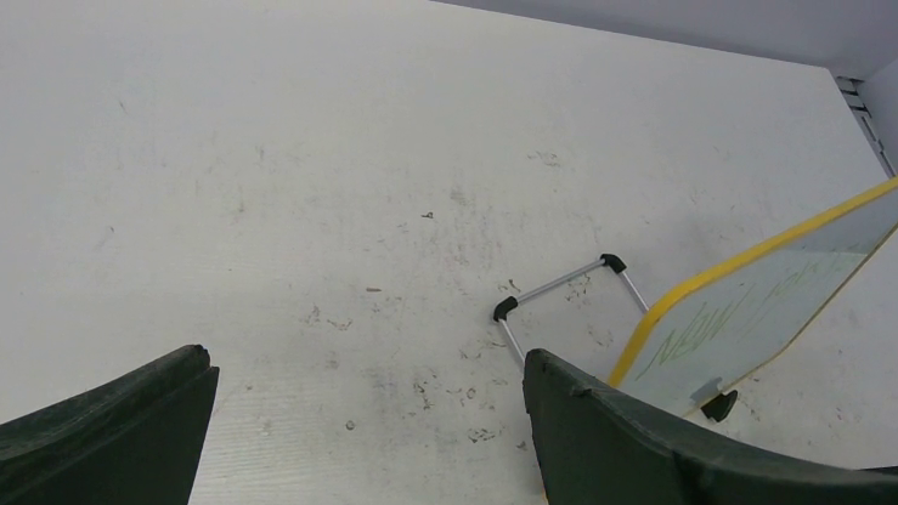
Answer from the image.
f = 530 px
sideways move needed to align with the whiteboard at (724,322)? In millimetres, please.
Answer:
202 mm to the right.
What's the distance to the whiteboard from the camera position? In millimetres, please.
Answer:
302 mm.
